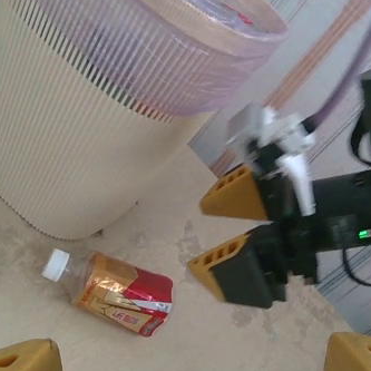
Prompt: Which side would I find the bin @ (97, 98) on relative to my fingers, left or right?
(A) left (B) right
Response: (A)

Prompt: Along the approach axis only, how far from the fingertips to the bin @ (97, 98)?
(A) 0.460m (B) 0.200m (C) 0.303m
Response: (C)

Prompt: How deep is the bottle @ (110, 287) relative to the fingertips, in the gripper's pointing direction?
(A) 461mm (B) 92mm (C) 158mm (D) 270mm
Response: (D)

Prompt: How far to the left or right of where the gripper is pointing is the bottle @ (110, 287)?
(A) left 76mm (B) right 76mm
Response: (A)

